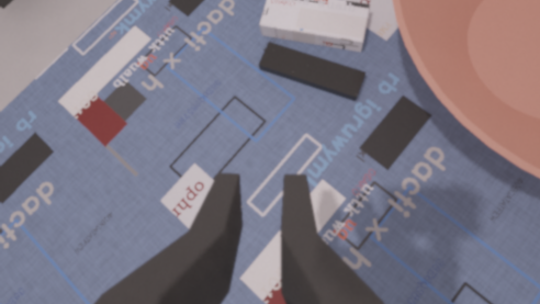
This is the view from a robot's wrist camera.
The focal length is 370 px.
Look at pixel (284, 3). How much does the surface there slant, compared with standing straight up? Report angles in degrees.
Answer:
90°
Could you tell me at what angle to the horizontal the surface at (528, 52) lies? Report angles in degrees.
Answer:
0°
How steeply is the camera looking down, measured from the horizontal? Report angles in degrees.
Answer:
75°
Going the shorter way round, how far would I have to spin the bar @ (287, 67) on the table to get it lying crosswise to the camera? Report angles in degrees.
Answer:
22°
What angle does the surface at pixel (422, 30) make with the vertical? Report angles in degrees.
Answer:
41°
